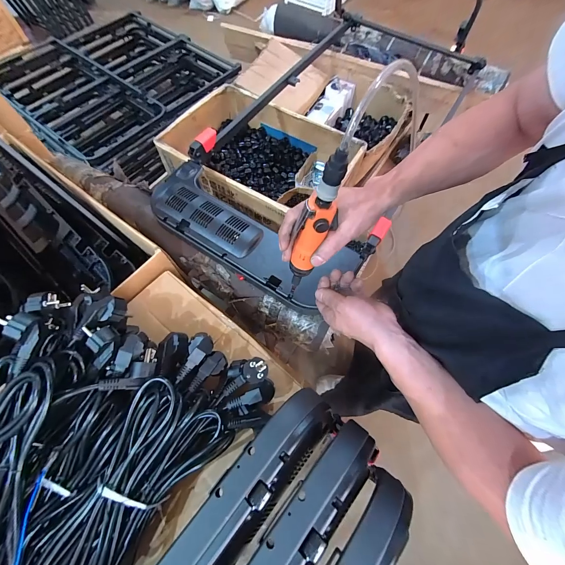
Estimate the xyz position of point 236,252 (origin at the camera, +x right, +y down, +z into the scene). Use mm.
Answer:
(-94, -61, 560)

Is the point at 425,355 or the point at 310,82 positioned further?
the point at 310,82

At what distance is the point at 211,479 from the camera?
0.393 metres

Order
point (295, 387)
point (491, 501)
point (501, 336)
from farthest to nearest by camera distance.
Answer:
point (295, 387) → point (491, 501) → point (501, 336)

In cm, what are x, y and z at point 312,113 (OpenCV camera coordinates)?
(10.5, -59.2, 96.8)

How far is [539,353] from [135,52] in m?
2.721

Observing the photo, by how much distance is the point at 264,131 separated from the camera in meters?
0.941

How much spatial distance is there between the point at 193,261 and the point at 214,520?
17.89 inches

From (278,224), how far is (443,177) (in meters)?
0.417

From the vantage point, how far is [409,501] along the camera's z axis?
1.023ft

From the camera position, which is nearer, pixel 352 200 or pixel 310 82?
pixel 352 200

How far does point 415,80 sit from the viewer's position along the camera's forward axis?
0.927 meters

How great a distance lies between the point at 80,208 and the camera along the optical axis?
55.9cm

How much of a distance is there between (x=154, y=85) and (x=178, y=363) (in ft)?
6.959

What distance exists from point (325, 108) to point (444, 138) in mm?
727

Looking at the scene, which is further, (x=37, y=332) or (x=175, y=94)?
(x=175, y=94)

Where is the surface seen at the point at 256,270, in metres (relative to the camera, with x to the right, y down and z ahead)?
(-0.051, -0.023, 0.546)

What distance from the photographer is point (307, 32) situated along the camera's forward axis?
102.5cm

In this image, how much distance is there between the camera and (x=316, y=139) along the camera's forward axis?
85.1 centimetres

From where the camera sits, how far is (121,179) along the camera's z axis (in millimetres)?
731

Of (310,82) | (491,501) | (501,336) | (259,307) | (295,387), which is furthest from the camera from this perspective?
(310,82)

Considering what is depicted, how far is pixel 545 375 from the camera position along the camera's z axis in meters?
0.220

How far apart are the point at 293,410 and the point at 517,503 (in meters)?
0.217
